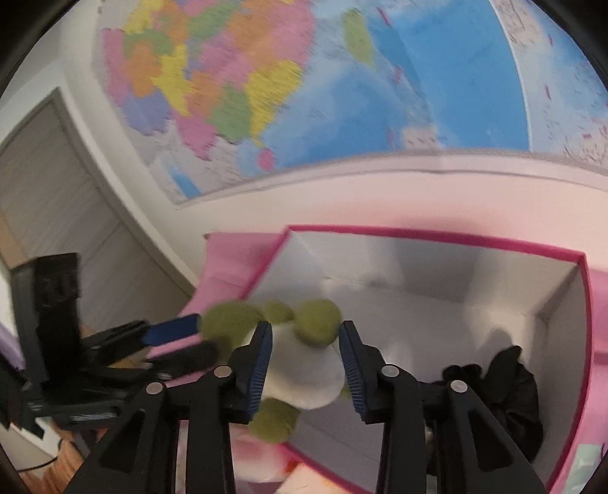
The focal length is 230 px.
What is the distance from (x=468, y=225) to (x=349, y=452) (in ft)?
0.74

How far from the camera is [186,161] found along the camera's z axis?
0.37 m

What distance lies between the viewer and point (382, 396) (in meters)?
0.07

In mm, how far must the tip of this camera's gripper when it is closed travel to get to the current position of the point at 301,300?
152

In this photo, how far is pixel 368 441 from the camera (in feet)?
0.51

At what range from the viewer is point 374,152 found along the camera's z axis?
18.0 centimetres

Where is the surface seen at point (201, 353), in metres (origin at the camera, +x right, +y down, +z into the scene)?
(-0.066, 0.054, 0.129)

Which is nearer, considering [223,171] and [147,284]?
[223,171]

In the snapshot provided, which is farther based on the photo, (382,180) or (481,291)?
(382,180)

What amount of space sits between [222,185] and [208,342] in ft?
1.01

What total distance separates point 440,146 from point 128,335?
290mm

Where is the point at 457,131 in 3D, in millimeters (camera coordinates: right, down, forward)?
(109, -98, 121)

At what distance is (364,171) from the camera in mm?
202

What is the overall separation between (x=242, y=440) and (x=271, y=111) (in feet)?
0.92

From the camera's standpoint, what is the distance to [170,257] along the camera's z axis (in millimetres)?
1254

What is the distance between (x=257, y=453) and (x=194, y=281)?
4.747ft

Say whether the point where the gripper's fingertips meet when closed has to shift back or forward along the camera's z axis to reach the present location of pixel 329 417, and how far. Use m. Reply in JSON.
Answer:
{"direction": "forward", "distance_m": 0.057}

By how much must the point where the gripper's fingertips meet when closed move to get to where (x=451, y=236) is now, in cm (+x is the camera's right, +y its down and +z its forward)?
(10.2, -5.9, 1.3)

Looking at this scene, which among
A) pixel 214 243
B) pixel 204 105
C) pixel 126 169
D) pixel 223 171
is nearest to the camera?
pixel 204 105

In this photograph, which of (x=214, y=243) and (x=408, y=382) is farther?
(x=214, y=243)

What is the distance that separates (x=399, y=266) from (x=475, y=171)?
0.11 metres

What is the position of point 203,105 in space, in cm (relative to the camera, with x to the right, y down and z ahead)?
(-13.5, -21.4, 23.3)

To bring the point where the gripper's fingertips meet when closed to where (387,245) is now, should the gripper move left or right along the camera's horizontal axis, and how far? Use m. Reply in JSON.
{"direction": "right", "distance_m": 0.067}

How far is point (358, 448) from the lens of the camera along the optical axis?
0.15 m

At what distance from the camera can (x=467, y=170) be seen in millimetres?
139

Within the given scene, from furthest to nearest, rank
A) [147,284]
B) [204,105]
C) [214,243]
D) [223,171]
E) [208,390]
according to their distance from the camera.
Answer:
1. [147,284]
2. [214,243]
3. [223,171]
4. [204,105]
5. [208,390]

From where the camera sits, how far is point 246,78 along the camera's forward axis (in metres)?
0.17
